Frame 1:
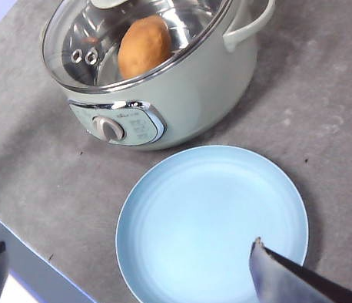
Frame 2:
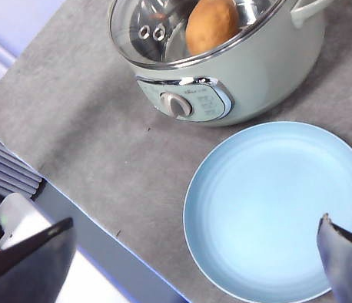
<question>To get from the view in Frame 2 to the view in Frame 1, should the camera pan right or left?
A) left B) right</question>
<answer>B) right</answer>
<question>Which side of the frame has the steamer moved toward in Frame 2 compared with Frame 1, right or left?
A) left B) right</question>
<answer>B) right</answer>
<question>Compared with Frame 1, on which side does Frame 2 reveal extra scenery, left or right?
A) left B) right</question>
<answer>A) left</answer>
